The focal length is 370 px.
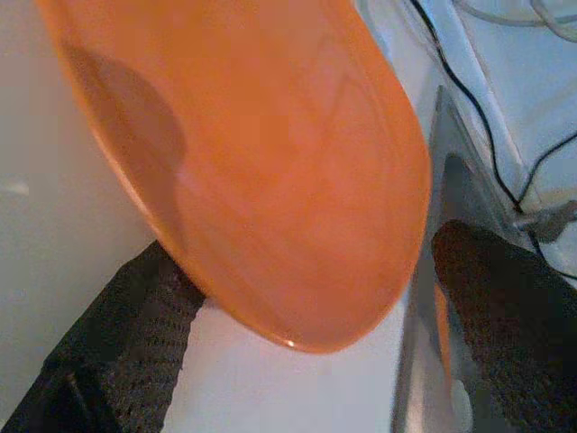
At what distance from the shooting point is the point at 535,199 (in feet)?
1.75

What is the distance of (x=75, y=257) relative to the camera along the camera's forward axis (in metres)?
0.09

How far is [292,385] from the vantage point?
12.1 centimetres

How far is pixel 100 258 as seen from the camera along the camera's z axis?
3.52 inches

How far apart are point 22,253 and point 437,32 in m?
0.48

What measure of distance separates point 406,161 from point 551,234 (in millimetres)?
377

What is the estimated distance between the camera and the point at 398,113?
9.02 inches

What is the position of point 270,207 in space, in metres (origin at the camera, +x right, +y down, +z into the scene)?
(-0.008, -0.004, 0.121)

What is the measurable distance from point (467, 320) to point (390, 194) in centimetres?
12.4

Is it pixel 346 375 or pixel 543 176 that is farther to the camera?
pixel 543 176

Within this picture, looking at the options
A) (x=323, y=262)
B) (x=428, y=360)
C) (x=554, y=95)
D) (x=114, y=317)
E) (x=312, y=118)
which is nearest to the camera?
(x=114, y=317)

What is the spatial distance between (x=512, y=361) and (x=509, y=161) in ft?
1.74

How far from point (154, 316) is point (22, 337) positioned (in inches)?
1.29

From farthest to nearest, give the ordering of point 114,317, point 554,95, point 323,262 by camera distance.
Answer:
point 554,95 → point 323,262 → point 114,317

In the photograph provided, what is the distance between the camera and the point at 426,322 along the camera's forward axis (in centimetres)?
22.0

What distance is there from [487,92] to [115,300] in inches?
20.66

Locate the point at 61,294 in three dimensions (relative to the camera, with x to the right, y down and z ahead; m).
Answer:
(-0.053, 0.017, 0.083)

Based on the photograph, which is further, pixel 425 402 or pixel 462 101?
pixel 462 101

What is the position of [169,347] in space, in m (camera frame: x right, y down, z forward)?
(-0.026, 0.027, 0.076)

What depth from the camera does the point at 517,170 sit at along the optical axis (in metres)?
0.52

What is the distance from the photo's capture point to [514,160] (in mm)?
510

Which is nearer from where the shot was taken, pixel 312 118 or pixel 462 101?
pixel 312 118

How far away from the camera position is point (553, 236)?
0.48m
